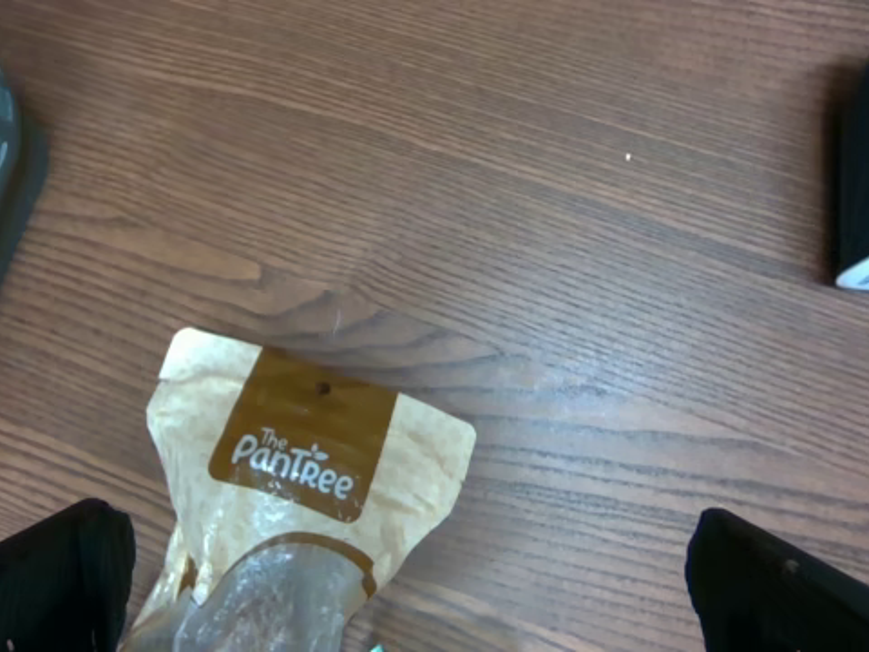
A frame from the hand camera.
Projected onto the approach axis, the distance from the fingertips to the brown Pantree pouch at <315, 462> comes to 5.1 inches.
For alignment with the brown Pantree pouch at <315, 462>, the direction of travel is left.
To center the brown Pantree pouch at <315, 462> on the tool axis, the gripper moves 1.5 inches to the left and 3.6 inches down.
